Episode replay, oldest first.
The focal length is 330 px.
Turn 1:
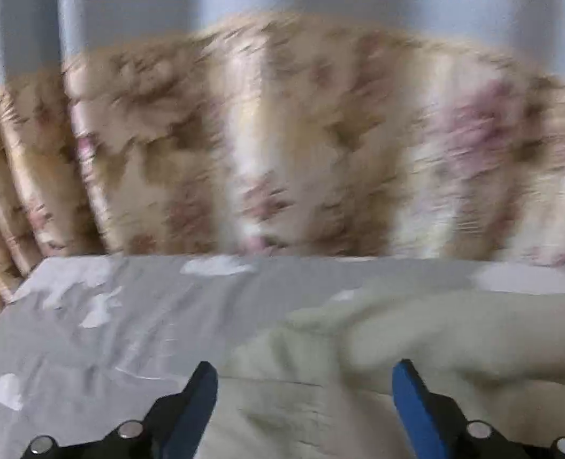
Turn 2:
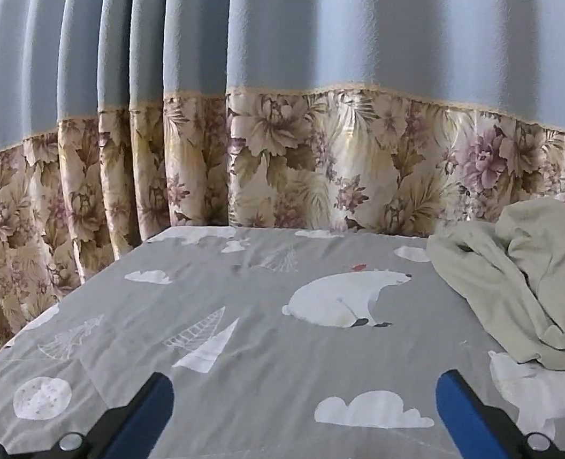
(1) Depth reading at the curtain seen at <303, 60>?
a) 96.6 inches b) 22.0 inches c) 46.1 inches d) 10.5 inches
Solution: b)
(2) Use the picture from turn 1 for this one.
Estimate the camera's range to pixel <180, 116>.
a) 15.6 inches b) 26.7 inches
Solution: a)
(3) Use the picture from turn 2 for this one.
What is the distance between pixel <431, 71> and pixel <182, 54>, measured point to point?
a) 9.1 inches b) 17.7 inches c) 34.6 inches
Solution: b)
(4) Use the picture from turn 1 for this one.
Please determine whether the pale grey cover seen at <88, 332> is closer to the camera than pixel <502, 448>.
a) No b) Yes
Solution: a)
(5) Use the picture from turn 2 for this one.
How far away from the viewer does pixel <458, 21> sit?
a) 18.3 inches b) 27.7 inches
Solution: a)
